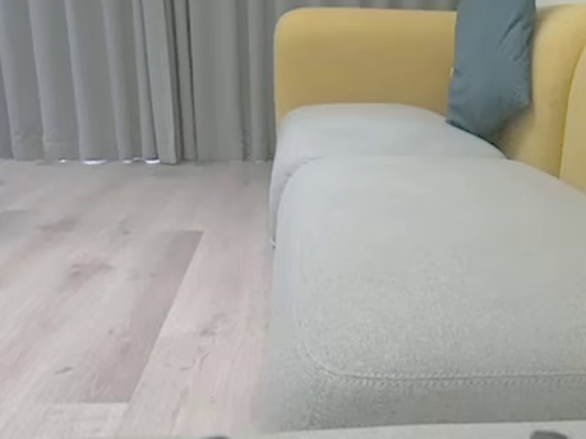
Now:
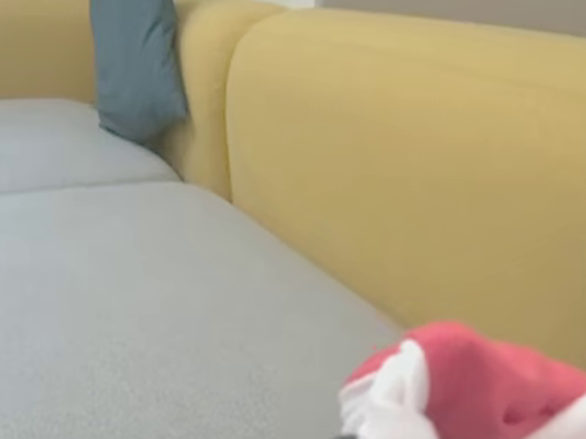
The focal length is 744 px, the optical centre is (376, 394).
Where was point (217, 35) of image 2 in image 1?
[574, 29]
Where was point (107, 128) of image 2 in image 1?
[453, 123]
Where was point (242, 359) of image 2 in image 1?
[562, 259]
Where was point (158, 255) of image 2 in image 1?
[491, 195]
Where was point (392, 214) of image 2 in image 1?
out of view
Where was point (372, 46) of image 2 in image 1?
out of view
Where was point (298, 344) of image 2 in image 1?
out of view
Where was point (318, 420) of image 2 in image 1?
out of view
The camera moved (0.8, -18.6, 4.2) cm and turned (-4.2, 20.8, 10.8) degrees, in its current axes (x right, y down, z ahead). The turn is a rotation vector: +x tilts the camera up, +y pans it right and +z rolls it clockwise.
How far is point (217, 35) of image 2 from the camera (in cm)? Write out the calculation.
Match in image 1: (574, 29)
Lens distortion: small
Corrected for the turn = (574, 29) rotated by (4.2, -20.8, -10.8) degrees = (224, -42)
Parallax in y = -42 - 35 = -77 px
Pixels from centre = -42 - 394 = -436 px
Depth = (focal length · move down - pixels from centre · move ahead) / parallax = (744 · (-18.6) - (-436) · 4.2) / (-77) = (-13838.4 - (-1831.2)) / (-77) = -12007.2 / (-77) = 155.9 cm
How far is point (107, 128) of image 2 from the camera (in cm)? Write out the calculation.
Match in image 1: (453, 123)
Lens distortion: small
Corrected for the turn = (453, 123) rotated by (4.2, -20.8, -10.8) degrees = (115, 62)
Parallax in y = 62 - 128 = -66 px
Pixels from centre = 62 - 394 = -332 px
Depth = (focal length · move down - pixels from centre · move ahead) / parallax = (744 · (-18.6) - (-332) · 4.2) / (-66) = (-13838.4 - (-1394.4)) / (-66) = -12444 / (-66) = 188.5 cm
